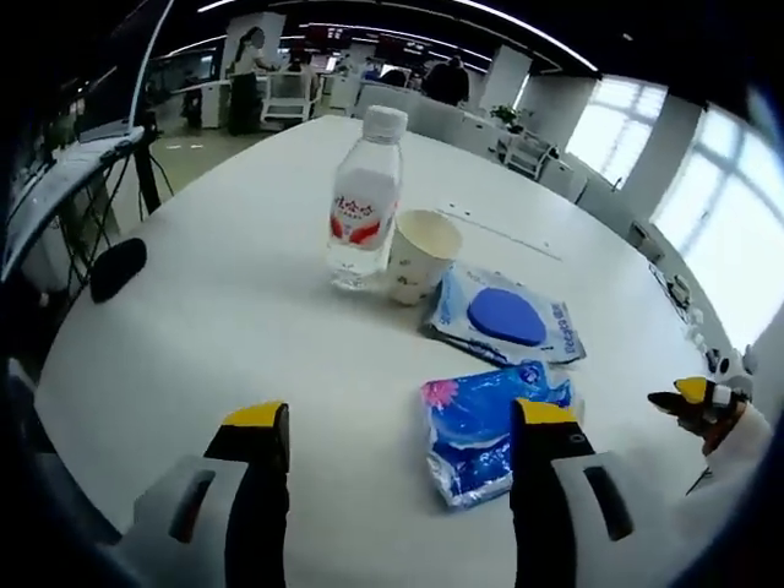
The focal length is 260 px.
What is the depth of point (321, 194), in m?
0.38
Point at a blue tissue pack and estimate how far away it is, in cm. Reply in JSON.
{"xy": [467, 409], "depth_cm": 18.8}
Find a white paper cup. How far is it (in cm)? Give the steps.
Pixel: (425, 239)
Edges: (413, 304), (433, 211)
Apparent size = √((433 − 413)² + (304 − 211)²) = 95 px
Actual size ≈ 9.6 cm
Depth = focal length × actual size ÷ apparent size = 260 × 9.6 ÷ 95 = 26.3 cm
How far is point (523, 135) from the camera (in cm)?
247.2
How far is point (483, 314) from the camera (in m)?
0.28
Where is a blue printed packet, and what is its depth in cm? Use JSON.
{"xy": [447, 325], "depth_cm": 25.3}
